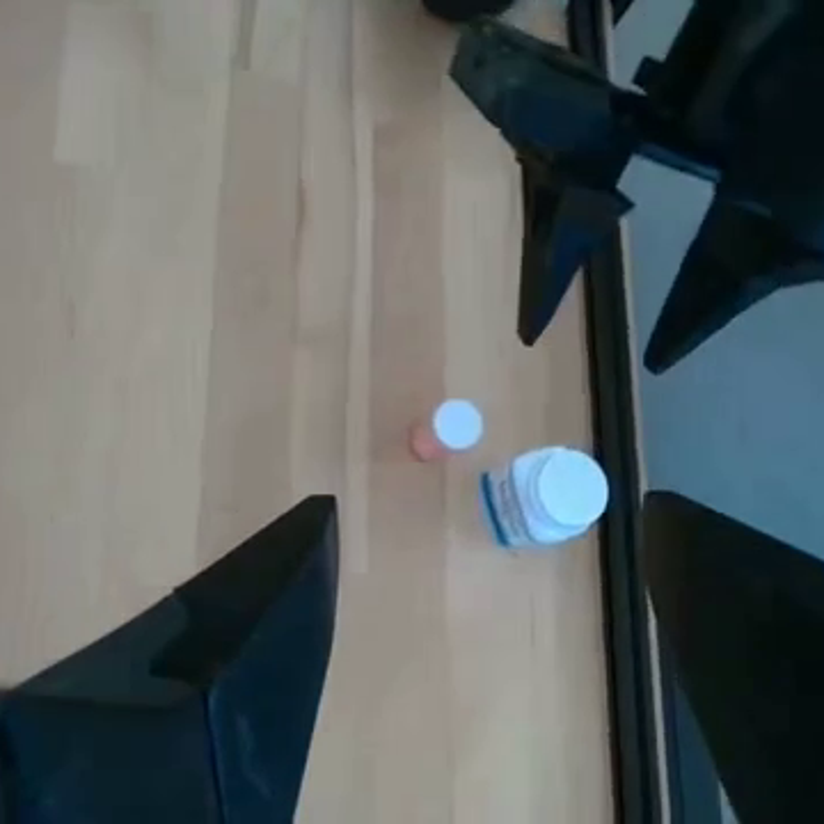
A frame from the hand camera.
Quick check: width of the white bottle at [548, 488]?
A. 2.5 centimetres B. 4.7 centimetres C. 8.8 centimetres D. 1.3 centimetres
B
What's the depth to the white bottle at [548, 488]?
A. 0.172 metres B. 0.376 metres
B
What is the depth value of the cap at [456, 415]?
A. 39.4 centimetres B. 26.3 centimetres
A
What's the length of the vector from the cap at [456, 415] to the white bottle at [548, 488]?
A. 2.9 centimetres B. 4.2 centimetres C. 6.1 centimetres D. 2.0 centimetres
C
